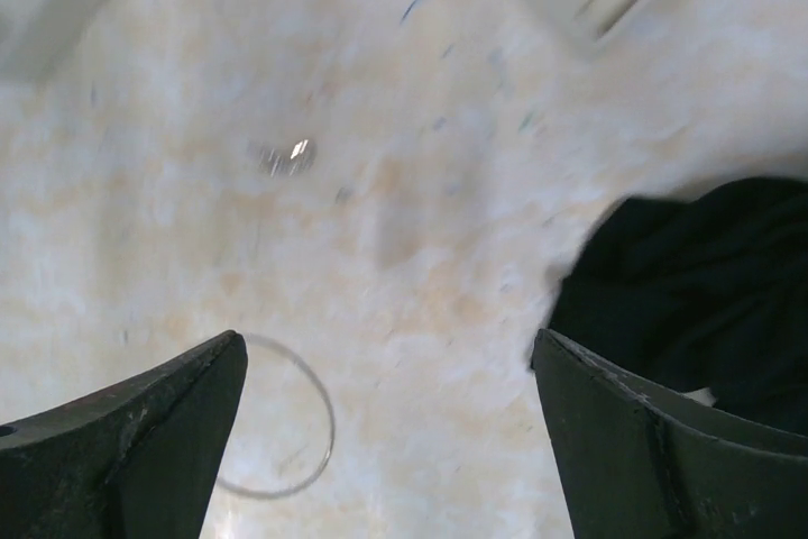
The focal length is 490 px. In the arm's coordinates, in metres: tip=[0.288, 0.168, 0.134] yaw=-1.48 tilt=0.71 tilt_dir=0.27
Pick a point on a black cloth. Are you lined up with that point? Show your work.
Black cloth: pixel (756, 292)
Going straight down, the gripper lands at: (426, 273)
Offset right in the picture ≈ 0.142 m
Offset up in the picture ≈ 0.005 m (as if seen from straight overhead; perspective puts the point's pixel below the landing spot)
Picture right, in the arm's axes = (cos(yaw), sin(yaw)) = (cos(-1.48), sin(-1.48)) = (0.091, -0.996)
Picture up, in the arm's axes = (-sin(yaw), cos(yaw)) = (0.996, 0.091)
Move = offset right × picture right + offset up × picture up = 0.142 × (0.091, -0.996) + 0.005 × (0.996, 0.091) = (0.018, -0.141) m
Target = tip + move = (0.288, 0.168) + (0.018, -0.141) = (0.306, 0.027) m
Distance to move = √(0.018² + (-0.141)²) = 0.142 m
Lined up (within 0.02 m)? 0.142 ≥ 0.02, so no
